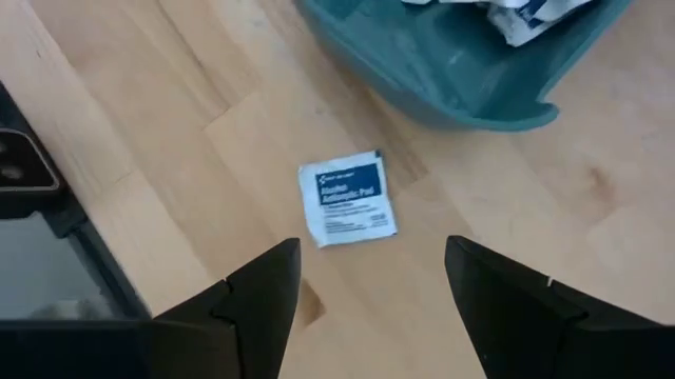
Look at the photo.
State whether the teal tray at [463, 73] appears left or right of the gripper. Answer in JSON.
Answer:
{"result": "right"}
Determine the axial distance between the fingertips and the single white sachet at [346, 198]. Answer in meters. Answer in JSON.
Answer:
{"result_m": 0.078}
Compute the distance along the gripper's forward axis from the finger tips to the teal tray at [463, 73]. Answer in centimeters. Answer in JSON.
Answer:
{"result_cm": 10.1}
